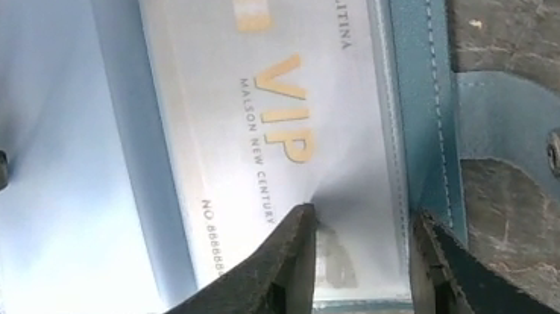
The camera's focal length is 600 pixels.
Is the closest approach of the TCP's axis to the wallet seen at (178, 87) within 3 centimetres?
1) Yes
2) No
2
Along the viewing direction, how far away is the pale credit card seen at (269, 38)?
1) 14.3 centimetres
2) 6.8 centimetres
1
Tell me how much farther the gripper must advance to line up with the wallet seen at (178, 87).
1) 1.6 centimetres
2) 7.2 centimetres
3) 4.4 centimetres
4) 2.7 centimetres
4
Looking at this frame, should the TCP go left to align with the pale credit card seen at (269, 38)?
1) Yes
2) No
1
